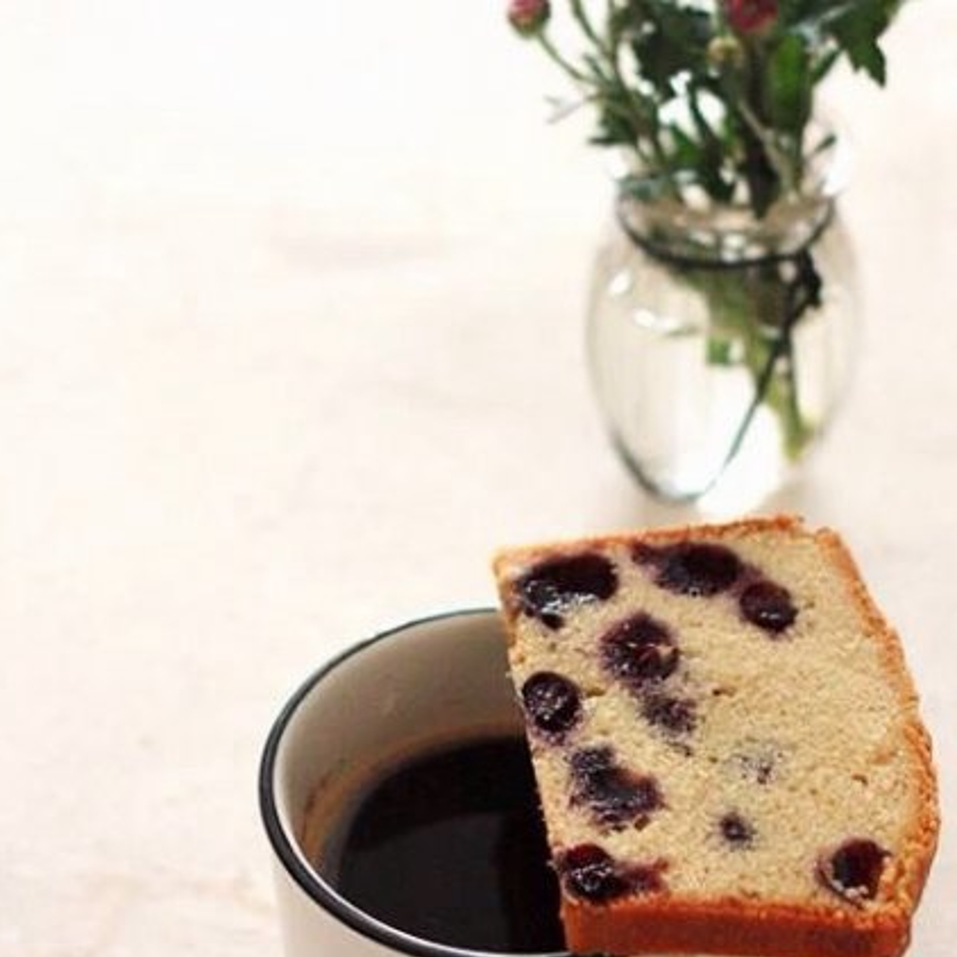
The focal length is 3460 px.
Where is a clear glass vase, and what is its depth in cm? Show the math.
Pixel: (720, 336)
Endpoints: (686, 500), (744, 209)
Size in the image = sqrt((744 - 686)^2 + (500 - 209)^2) = 297 px
Real size ≈ 6.7 cm
Depth = focal length * real size / size in the image = 3460 * 6.7 / 297 = 78.1 cm
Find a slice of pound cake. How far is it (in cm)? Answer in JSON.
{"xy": [722, 744], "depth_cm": 62.3}
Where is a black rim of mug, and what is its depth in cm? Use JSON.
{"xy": [345, 905], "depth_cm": 60.1}
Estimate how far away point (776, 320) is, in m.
0.764
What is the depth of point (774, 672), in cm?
63.6
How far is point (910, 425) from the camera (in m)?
0.839
